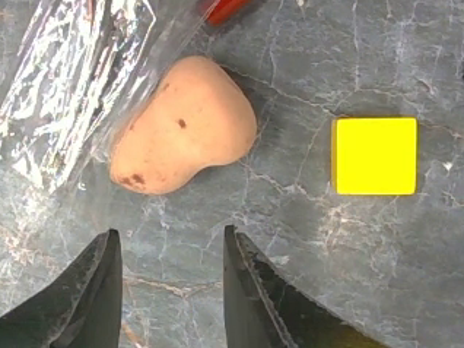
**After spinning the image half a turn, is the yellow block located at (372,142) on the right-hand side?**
No

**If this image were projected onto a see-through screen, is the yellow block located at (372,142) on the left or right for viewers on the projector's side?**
Right

